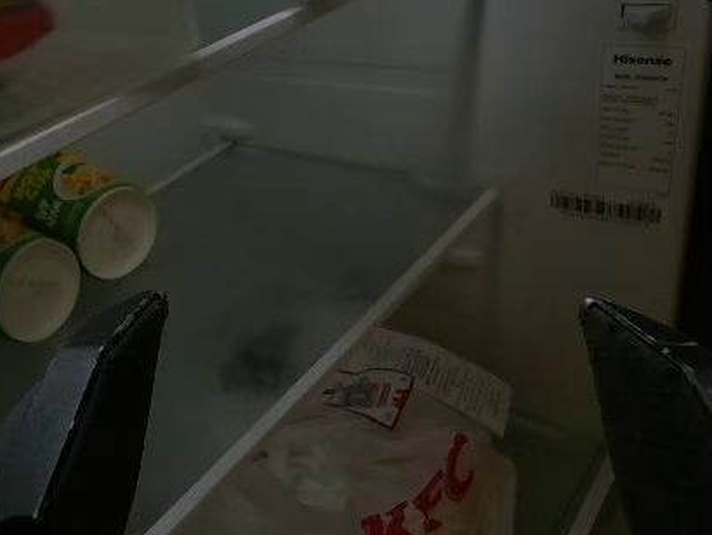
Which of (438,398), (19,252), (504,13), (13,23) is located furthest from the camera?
(438,398)

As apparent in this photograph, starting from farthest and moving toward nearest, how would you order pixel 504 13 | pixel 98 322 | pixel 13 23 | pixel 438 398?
pixel 438 398 → pixel 504 13 → pixel 13 23 → pixel 98 322

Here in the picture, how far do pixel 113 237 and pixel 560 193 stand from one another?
0.286m

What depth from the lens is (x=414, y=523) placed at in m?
0.436

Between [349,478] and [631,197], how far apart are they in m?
0.245

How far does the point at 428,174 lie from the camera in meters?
0.519

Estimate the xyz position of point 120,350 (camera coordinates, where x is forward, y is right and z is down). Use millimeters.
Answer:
(84, -28, 10)

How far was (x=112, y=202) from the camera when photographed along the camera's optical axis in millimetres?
414

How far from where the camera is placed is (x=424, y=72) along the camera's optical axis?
478 mm

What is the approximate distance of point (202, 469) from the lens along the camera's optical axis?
1.144 feet

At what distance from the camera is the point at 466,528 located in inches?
17.97

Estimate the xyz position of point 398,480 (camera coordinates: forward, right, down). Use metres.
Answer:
(0.447, 0.026, 0.132)

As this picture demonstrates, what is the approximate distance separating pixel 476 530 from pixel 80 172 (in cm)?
33.4

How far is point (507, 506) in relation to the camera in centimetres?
49.1

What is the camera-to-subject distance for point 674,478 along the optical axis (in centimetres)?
8.3

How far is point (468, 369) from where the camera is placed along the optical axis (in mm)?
531

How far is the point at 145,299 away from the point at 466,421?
42.3 centimetres

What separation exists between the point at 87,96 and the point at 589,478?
0.436m

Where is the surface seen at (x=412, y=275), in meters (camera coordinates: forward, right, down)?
(0.413, 0.032, 0.004)

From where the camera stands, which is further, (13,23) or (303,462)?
(303,462)

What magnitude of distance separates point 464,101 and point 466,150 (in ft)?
0.114

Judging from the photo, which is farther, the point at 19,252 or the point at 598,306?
the point at 19,252
